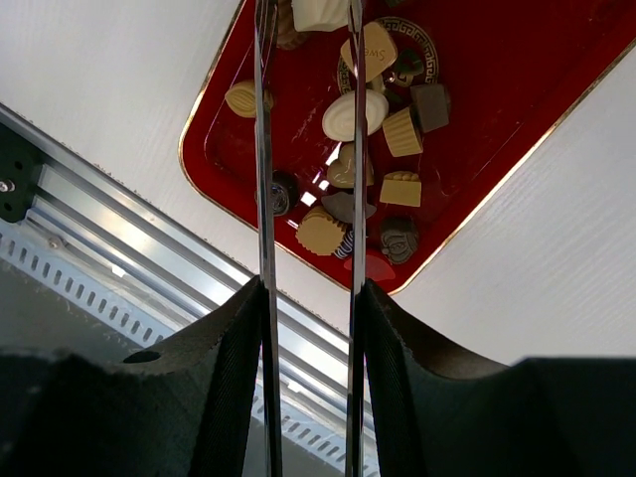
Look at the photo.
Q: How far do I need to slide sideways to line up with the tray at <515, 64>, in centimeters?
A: right 10.4 centimeters
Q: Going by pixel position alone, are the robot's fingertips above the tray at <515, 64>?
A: no
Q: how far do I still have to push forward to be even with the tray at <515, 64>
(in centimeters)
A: 11.6 centimeters
